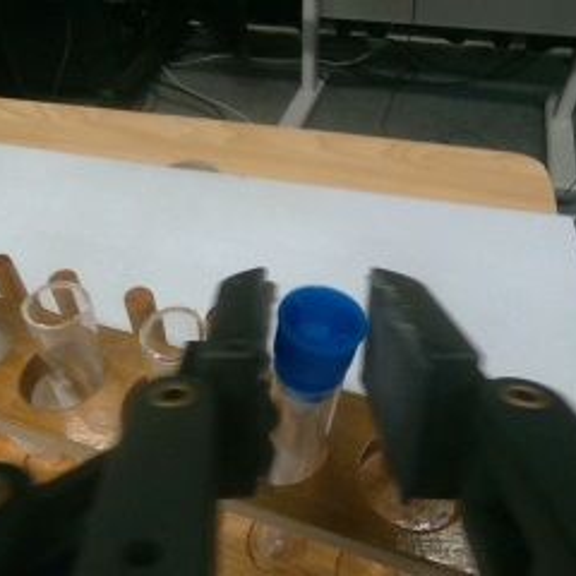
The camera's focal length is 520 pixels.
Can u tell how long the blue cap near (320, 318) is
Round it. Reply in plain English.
Approximately 0.02 m.
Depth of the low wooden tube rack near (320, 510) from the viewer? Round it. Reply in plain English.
Roughly 0.10 m from the viewpoint.
